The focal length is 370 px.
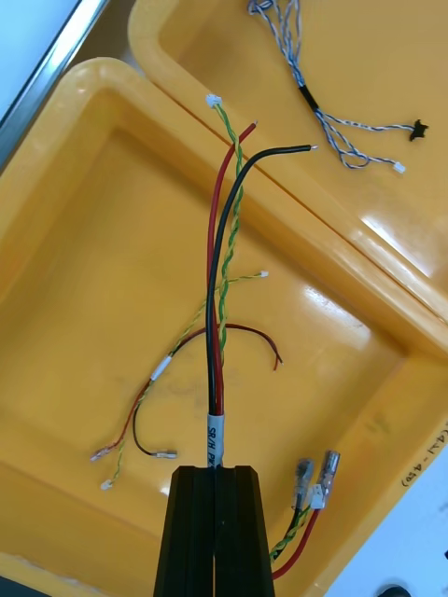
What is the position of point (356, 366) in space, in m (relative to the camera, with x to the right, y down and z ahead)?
(0.121, 0.059, 0.317)

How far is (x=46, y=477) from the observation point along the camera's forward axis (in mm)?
295

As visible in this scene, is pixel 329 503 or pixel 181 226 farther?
pixel 329 503

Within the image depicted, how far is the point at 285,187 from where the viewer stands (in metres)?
0.215

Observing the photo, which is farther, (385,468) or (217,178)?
(385,468)

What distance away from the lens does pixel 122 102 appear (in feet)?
0.655

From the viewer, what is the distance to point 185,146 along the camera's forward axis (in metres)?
0.205

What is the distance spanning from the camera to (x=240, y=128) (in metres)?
0.205

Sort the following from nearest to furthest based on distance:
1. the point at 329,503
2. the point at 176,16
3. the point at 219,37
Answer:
the point at 176,16
the point at 219,37
the point at 329,503

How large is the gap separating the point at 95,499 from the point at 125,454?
48mm

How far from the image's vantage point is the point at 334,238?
0.739 feet

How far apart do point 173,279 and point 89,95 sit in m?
0.132

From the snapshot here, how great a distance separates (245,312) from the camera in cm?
29.2

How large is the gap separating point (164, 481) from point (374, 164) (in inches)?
12.21

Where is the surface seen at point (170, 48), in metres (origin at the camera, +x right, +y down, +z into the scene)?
(-0.028, -0.156, 0.227)

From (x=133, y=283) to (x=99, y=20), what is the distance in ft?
0.577

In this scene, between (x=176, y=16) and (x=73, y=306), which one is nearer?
(x=176, y=16)

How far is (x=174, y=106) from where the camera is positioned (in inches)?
7.76

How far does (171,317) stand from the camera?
0.285 m

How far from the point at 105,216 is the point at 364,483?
284mm

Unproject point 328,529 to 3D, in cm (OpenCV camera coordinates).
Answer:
(9.0, 18.5, 29.1)

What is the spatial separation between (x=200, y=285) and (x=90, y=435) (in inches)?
5.87

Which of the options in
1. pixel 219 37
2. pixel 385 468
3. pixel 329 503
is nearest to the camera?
pixel 219 37
